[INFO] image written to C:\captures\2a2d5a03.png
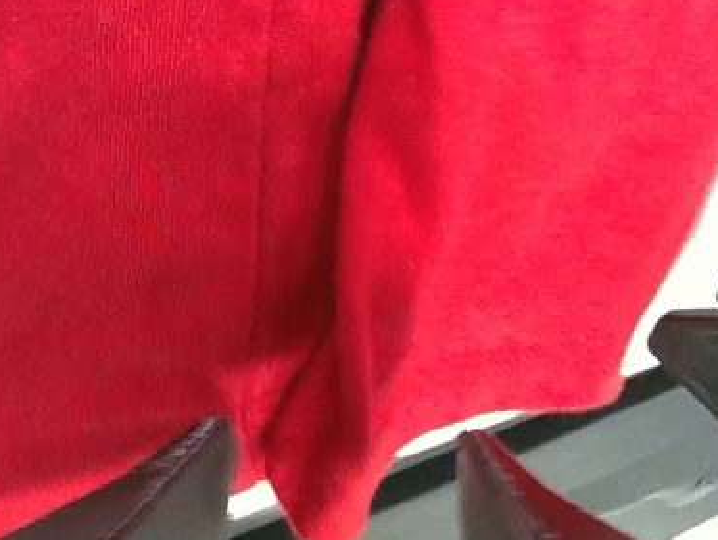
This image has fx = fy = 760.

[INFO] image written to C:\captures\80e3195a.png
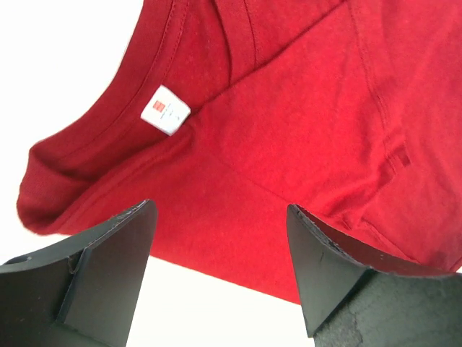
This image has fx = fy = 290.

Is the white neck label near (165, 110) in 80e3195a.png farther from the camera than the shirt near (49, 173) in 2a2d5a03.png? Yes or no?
yes
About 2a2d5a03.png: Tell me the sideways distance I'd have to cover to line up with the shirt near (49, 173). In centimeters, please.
left 4.3 centimetres
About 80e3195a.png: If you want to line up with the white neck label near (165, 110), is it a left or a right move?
left
